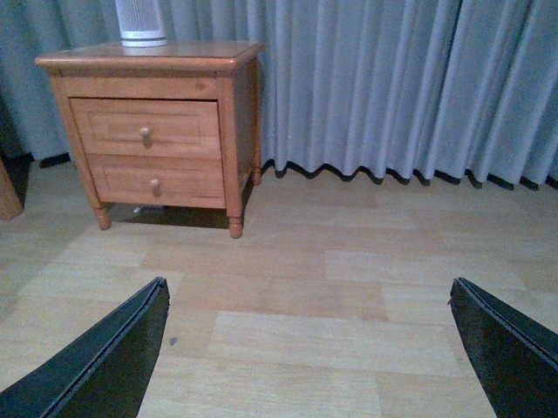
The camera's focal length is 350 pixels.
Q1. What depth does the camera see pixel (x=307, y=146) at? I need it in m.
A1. 1.156 meters

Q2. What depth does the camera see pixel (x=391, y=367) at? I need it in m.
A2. 0.674 meters

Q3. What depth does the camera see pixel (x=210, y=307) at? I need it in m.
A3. 0.811 meters

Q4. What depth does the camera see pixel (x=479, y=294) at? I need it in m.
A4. 0.090 meters

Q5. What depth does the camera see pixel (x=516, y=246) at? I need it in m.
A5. 1.014 meters

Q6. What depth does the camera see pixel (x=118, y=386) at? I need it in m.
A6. 0.076 meters

